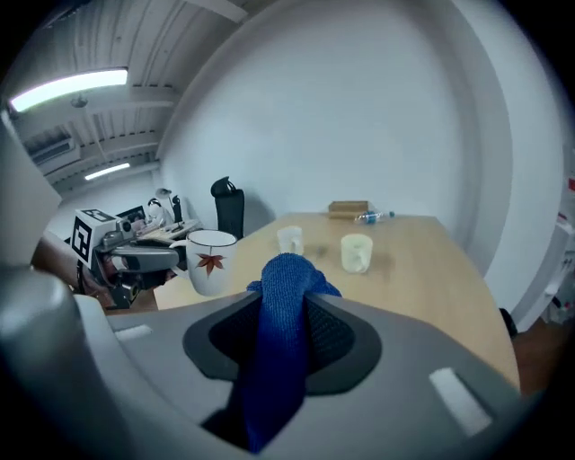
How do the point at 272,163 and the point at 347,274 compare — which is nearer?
the point at 347,274

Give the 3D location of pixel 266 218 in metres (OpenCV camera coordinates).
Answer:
(-0.193, -0.082, 1.269)

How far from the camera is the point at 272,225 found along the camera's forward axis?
89.2cm

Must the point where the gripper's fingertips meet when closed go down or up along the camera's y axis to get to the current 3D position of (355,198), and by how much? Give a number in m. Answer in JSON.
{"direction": "up", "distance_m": 0.236}

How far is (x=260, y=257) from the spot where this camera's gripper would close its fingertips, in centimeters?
43.7

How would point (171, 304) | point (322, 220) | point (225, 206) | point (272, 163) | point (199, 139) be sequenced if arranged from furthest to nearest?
1. point (199, 139)
2. point (225, 206)
3. point (272, 163)
4. point (322, 220)
5. point (171, 304)

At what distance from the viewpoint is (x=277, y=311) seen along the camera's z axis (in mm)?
83

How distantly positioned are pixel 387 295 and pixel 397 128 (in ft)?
2.632

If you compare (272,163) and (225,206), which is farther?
(225,206)

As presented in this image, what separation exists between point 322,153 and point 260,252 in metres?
0.712

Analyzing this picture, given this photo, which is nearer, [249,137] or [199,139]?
[249,137]

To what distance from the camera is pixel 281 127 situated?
85.1cm

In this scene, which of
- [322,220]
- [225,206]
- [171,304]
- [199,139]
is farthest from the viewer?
[199,139]

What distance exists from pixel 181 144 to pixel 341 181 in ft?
8.515

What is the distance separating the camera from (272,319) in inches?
3.19

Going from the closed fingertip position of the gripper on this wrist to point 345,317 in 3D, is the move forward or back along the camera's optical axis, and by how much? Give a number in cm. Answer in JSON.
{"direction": "back", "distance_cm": 4.5}

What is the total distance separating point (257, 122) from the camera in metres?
0.931

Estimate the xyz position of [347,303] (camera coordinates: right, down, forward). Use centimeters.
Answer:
(3.9, 4.9, 7.6)

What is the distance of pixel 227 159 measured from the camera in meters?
1.261

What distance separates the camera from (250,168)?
115.0 cm

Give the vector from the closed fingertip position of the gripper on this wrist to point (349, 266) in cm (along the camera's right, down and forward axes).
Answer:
(18.1, 5.4, 23.8)

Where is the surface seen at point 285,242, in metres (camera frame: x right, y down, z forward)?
(-0.005, 0.050, 0.456)

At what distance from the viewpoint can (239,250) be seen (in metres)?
0.616

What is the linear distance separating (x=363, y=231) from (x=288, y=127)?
839mm

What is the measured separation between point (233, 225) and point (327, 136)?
997mm

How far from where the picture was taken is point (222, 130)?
1.156m

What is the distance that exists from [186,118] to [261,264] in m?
2.490
